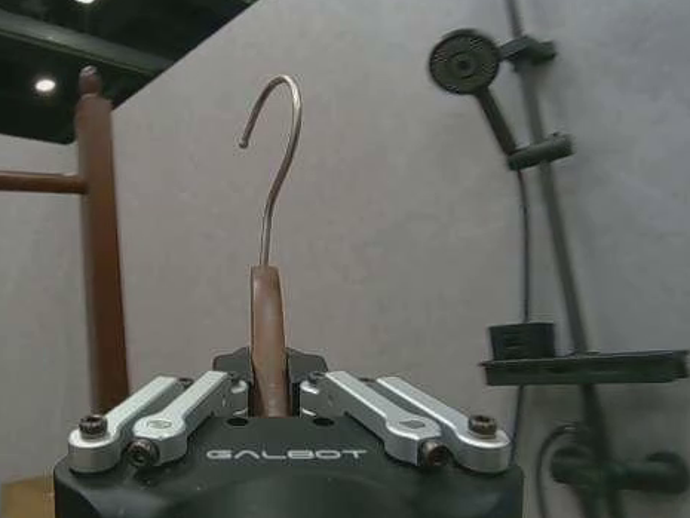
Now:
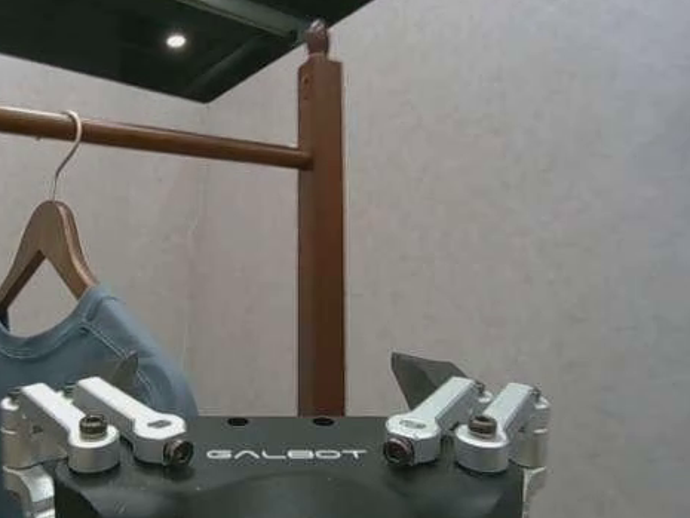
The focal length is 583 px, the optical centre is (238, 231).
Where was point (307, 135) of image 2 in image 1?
[84, 163]
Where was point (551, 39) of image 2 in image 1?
[343, 69]
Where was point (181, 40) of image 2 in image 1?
[50, 84]
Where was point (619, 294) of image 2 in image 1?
[412, 281]
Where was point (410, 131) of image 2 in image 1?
[244, 156]
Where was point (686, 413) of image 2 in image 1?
[466, 373]
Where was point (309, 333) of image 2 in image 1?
[90, 332]
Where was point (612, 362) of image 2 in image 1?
[413, 340]
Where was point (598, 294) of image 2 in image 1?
[398, 283]
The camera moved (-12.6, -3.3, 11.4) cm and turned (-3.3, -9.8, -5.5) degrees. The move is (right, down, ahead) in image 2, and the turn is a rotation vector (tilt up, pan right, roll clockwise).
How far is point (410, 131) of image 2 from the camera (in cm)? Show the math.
Match in image 1: (244, 156)
Lens distortion: small
Corrected for the turn = (244, 156) rotated by (3.3, 9.8, 5.5) degrees = (354, 126)
Disparity in x = 354 - 410 = -56 px
Pixels from centre = 354 - 238 = 116 px
Depth = (focal length * move right - pixels from centre * move ahead) / disparity = (583 * (-12.6) - 116 * 11.4) / (-56) = (-7345.8 - 1322.4) / (-56) = -8668.2 / (-56) = 154.8 cm
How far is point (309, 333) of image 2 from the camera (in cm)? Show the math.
Match in image 1: (90, 332)
Lens distortion: small
Corrected for the turn = (90, 332) rotated by (3.3, 9.8, 5.5) degrees = (186, 286)
Disparity in x = 186 - 309 = -123 px
Pixels from centre = 186 - 238 = -52 px
Depth = (focal length * move right - pixels from centre * move ahead) / disparity = (583 * (-12.6) - (-52) * 11.4) / (-123) = (-7345.8 - (-592.8)) / (-123) = -6753 / (-123) = 54.9 cm
